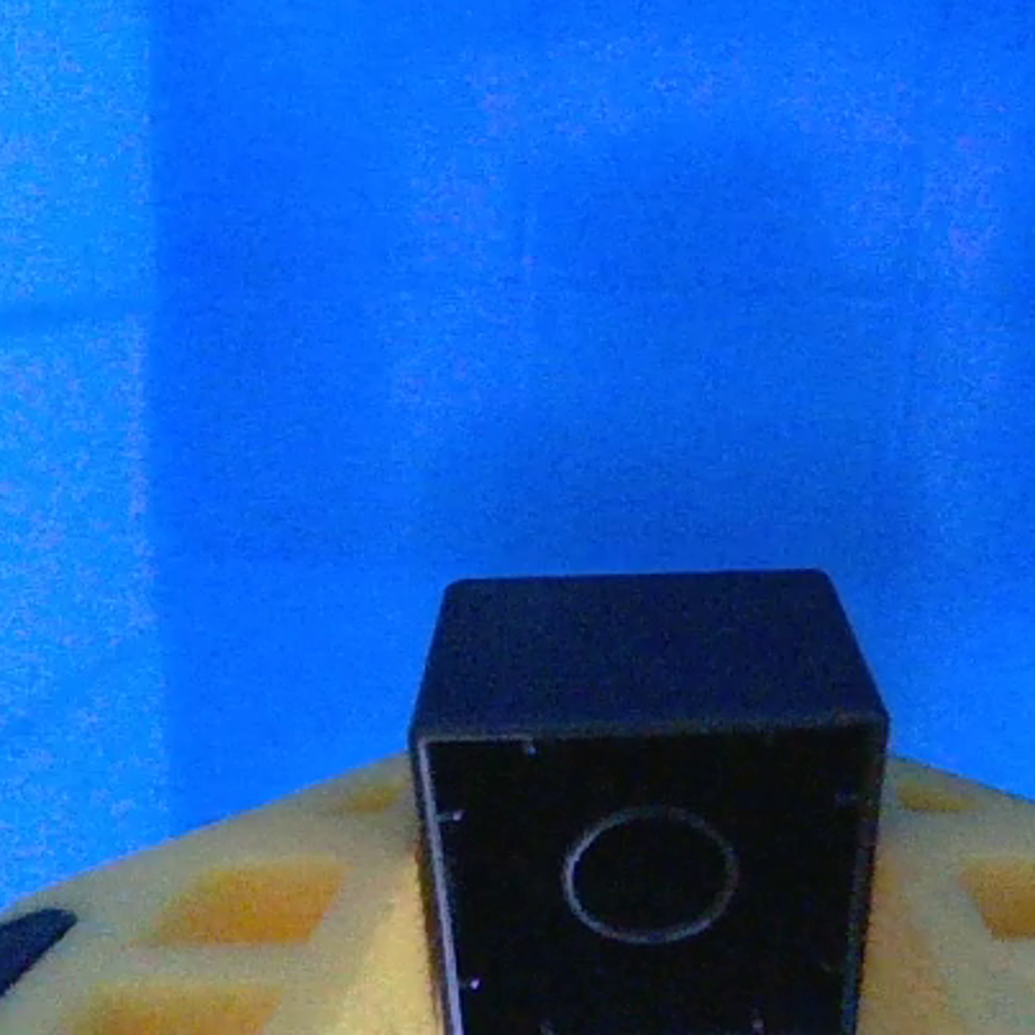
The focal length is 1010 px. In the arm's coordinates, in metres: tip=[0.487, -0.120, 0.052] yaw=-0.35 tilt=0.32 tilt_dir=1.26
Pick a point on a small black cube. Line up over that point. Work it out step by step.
Small black cube: pixel (649, 792)
Spot straight below the gripper: (644, 804)
Gap right in the image: about 0.001 m
Gap up in the image: about 0.013 m
Image right, in the arm's axes = (cos(yaw), sin(yaw)) = (cos(-0.35), sin(-0.35)) = (0.939, -0.343)
Image up, in the arm's axes = (-sin(yaw), cos(yaw)) = (0.343, 0.939)
Move = gap right * image right + gap up * image up = 0.001 * (0.939, -0.343) + 0.013 * (0.343, 0.939) = (0.005, 0.012) m
New position = tip + move = (0.487, -0.120) + (0.005, 0.012) = (0.492, -0.108) m
Length of the move = sqrt(0.005^2 + 0.012^2) = 0.013 m
Lined up already (within 0.02 m)? 0.013 < 0.02, so yes
